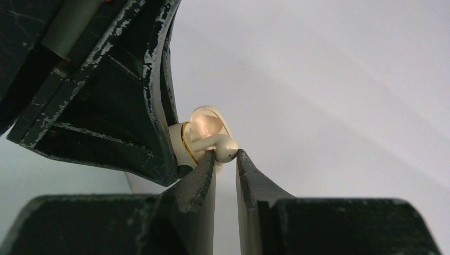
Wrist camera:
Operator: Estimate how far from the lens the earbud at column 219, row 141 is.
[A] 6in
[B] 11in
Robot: [A]
